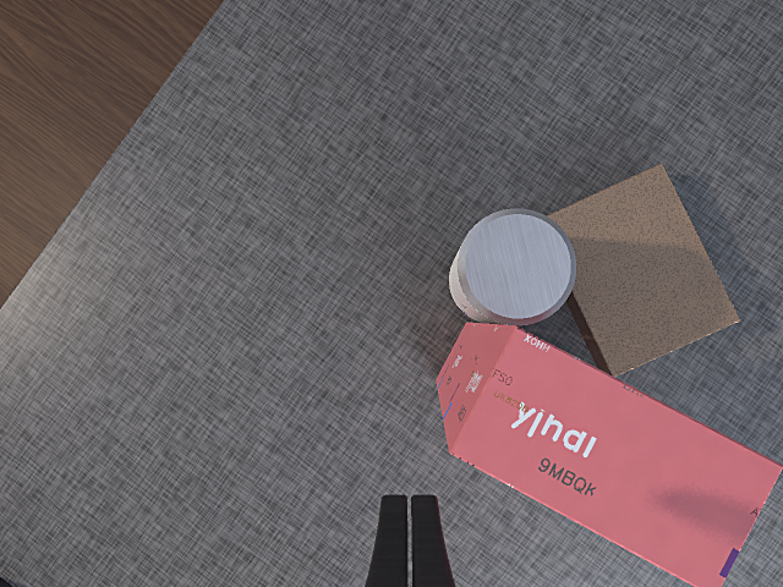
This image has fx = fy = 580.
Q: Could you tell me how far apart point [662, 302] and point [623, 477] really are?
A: 24.2 cm
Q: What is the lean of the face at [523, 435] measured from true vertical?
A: 90 deg
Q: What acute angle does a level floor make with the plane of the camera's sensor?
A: 4 deg
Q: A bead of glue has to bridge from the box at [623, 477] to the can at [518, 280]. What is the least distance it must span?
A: 0.4 cm
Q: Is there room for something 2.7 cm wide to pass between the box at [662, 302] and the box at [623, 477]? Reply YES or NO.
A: NO
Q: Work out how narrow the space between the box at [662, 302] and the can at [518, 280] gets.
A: 1.0 cm
